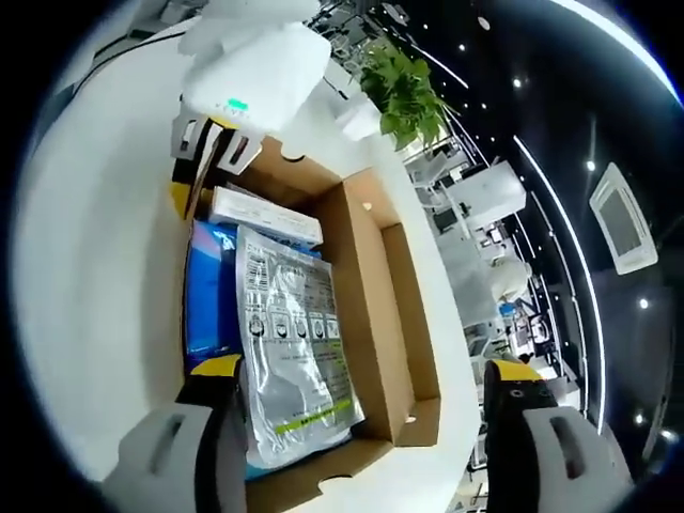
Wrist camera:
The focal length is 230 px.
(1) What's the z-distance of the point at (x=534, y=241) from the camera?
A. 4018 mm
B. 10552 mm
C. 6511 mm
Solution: A
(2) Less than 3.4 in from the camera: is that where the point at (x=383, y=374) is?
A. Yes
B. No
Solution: B
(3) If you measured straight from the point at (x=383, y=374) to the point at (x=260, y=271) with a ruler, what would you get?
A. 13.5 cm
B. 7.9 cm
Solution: A
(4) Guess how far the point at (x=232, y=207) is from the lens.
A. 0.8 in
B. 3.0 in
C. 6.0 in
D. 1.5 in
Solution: C
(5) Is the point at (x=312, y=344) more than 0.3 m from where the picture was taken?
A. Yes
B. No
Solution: B
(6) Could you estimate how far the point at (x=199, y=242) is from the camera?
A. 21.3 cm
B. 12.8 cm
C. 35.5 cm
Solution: B
